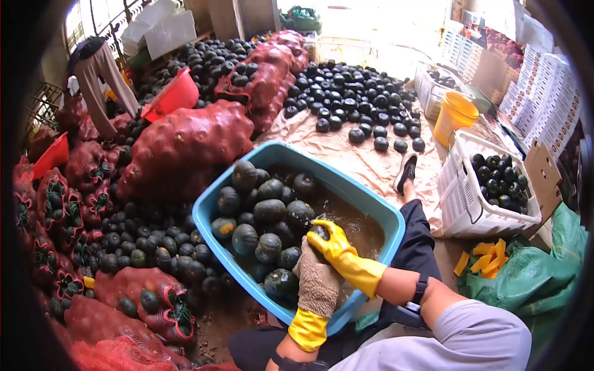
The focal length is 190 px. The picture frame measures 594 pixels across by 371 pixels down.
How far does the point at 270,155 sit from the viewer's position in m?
0.75

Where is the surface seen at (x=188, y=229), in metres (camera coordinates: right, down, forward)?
(-0.641, 0.265, 0.898)

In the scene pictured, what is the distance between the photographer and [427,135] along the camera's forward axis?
3.644ft

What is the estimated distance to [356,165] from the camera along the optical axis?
1023 millimetres

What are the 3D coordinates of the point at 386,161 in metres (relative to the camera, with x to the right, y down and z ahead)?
(0.480, -0.119, 1.027)

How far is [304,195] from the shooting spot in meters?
0.69

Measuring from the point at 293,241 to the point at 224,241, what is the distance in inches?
8.93

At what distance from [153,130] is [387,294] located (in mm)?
1119

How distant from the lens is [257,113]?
3.696 feet

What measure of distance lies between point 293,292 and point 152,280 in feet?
1.87

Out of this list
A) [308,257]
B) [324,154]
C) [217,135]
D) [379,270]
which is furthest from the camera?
[324,154]

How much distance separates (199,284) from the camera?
56.9 centimetres

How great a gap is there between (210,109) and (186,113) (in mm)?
154

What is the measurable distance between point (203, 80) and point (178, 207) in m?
0.98

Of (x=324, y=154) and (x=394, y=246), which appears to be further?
(x=324, y=154)

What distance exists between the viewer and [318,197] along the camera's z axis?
684 millimetres

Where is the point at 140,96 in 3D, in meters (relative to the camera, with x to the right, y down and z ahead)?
(-2.019, -1.067, 1.520)

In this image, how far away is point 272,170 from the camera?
766 mm

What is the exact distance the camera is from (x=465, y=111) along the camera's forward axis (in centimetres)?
85.7

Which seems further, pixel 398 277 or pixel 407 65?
pixel 407 65

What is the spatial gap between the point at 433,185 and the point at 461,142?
1.080 ft

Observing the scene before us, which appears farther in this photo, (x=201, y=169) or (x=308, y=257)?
(x=201, y=169)

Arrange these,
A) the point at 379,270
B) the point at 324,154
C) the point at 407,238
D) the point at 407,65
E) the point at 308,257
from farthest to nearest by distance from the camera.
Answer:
the point at 407,65 > the point at 324,154 > the point at 407,238 > the point at 308,257 > the point at 379,270
